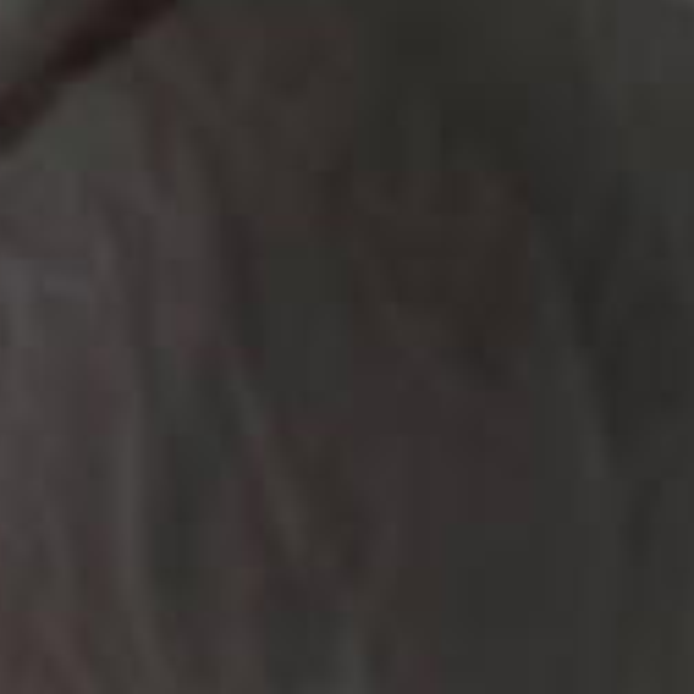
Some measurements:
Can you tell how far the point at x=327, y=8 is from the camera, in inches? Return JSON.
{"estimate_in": 10.2}

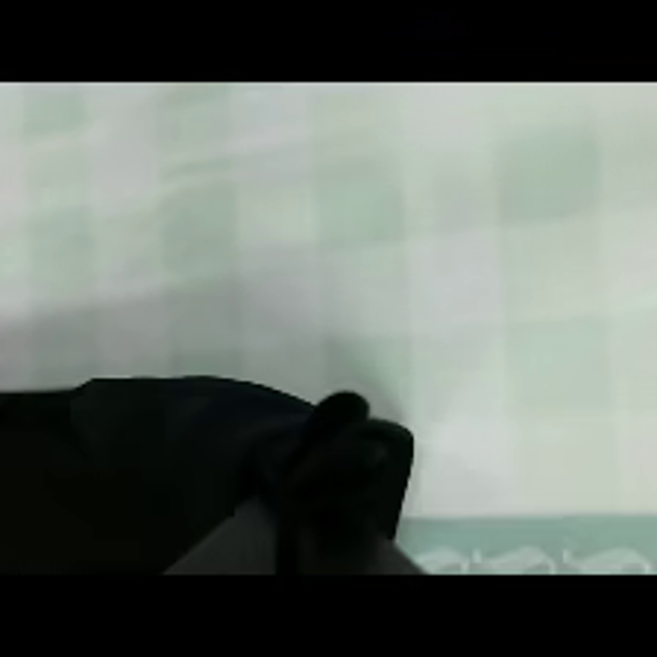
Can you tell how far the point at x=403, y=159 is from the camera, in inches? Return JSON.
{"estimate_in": 12.1}

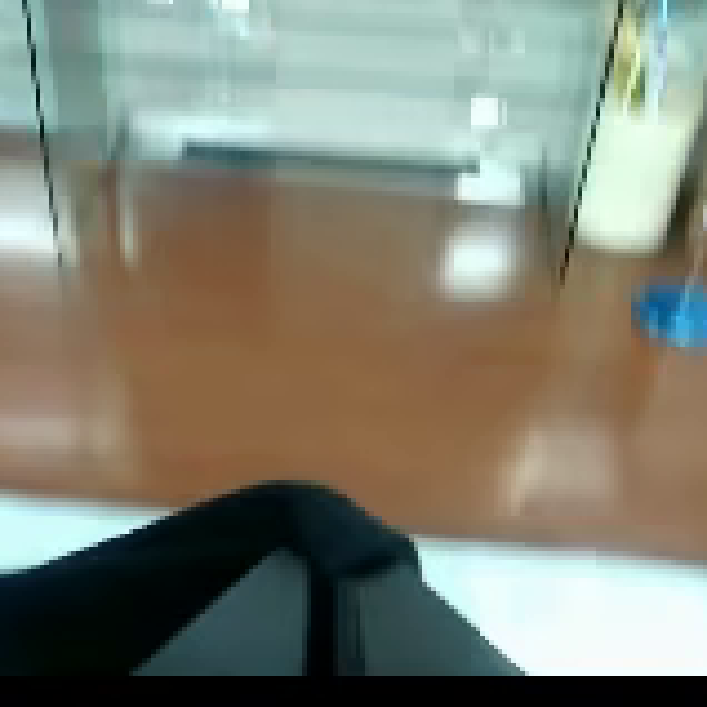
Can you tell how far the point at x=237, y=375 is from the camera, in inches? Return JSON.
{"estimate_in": 44.3}

